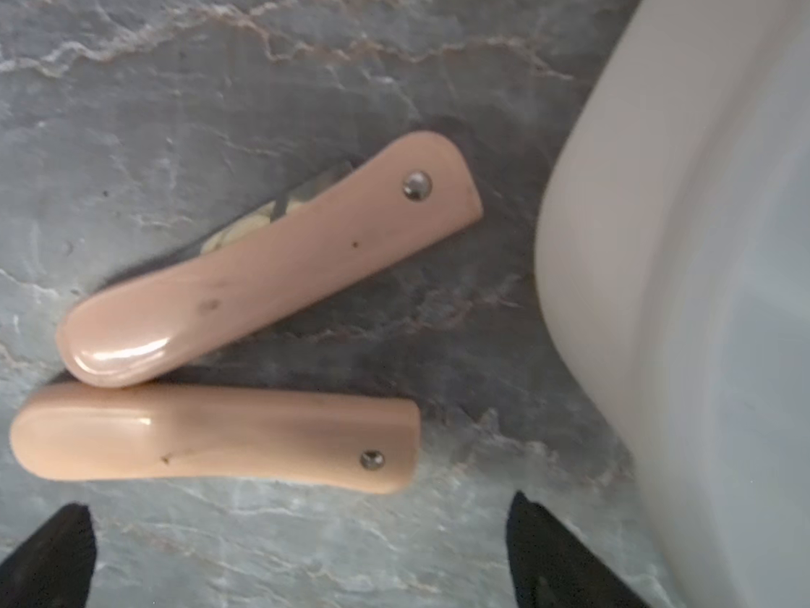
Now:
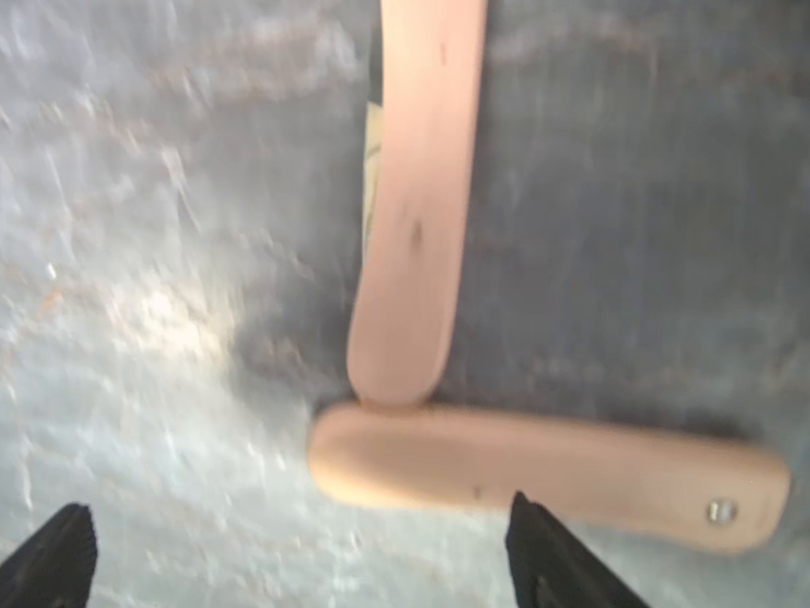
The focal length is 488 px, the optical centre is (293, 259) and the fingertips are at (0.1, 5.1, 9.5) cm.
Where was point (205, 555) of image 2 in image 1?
out of view
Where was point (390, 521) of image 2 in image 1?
[120, 500]
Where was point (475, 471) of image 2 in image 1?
[168, 442]
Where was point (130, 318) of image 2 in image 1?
out of view
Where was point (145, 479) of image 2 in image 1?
out of view
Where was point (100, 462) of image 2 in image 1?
out of view
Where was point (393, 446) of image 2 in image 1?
[92, 426]
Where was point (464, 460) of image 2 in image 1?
[159, 432]
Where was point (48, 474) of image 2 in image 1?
out of view
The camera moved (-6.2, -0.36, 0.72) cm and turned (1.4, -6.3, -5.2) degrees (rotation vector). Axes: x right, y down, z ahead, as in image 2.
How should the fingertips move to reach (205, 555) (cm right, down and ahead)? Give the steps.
Same point in image 1: out of view, so can't triangulate
Estimated depth: about 14.0 cm
Right of the camera: about -2.5 cm
Down from the camera: about 7.9 cm
From the fingertips = (right, down, depth) - fingertips = (-2.5, 7.9, 14.0) - (0.1, 5.1, 9.5) = (-2.6, 2.8, 4.5) cm
Is that point where the fingertips would close? no
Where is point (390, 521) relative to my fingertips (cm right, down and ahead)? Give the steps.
Same point in image 1: (120, 500)
Lens distortion: small
Corrected for the turn = (120, 500) rotated by (-1.4, 6.3, 5.2) degrees = (156, 492)
Shift in x = 156 - 390 = -234 px
Pixels from centre = 156 - 293 = -137 px
Depth = (focal length * move right - pixels from centre * move ahead) / shift = (488 * (-6.2) - (-137) * 0.72) / (-234) = (-3025.6 - (-98.64)) / (-234) = -2926.96 / (-234) = 12.5 cm
Right of the camera: about 2.5 cm
Down from the camera: about 6.3 cm
From the fingertips = (right, down, depth) - fingertips = (2.5, 6.3, 12.5) - (0.1, 5.1, 9.5) = (2.4, 1.2, 3.0) cm
Is that point where the fingertips would close? no
